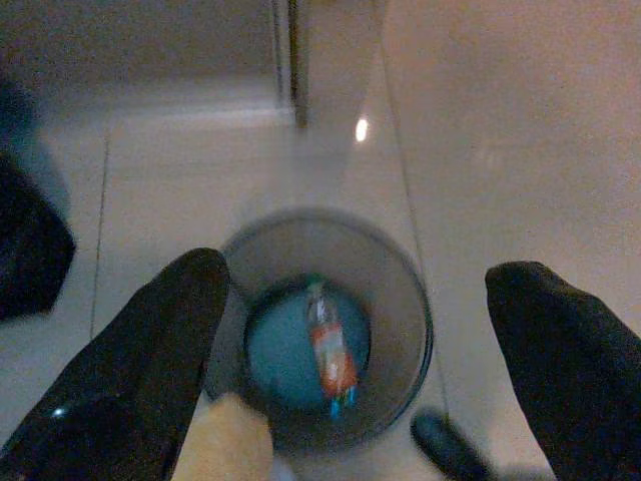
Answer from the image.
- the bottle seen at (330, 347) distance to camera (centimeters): 59
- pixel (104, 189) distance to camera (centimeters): 74
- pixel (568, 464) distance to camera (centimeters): 7
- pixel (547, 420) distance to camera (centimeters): 8
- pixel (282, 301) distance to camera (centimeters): 65
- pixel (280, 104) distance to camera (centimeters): 77
